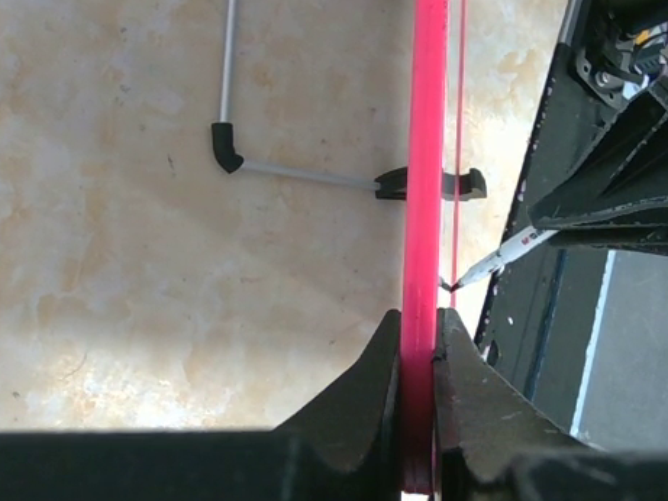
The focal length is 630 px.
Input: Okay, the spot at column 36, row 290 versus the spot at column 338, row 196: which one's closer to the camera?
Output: The spot at column 36, row 290, I think.
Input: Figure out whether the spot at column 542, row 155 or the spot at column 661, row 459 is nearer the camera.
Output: The spot at column 661, row 459, it seems.
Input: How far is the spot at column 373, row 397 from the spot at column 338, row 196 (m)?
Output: It comes to 0.282 m.
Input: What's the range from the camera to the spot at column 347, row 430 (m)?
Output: Looks like 0.084 m.
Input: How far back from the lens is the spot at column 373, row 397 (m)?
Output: Roughly 0.095 m from the viewpoint.
